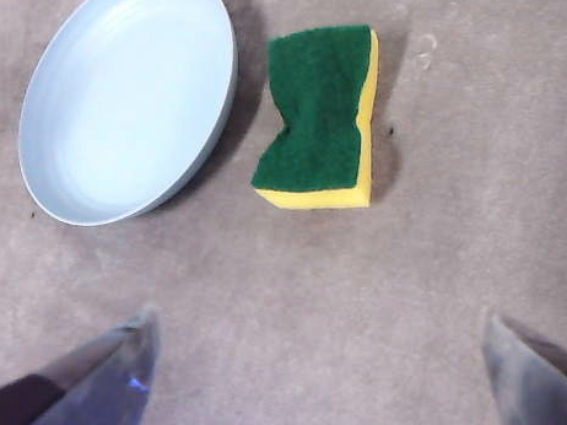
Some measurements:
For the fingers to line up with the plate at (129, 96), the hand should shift 15 centimeters to the left.
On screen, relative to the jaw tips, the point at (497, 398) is lower.
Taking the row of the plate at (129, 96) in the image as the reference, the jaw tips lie below it.
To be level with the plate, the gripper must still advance 32 centimeters.
